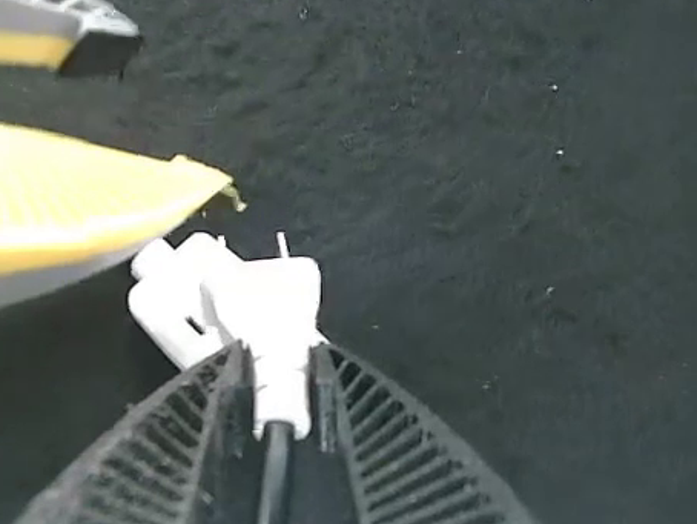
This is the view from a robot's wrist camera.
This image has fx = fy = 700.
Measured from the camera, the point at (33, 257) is 9 centimetres away.
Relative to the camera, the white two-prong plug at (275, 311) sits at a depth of 13 centimetres.
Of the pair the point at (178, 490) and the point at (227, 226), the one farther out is the point at (227, 226).
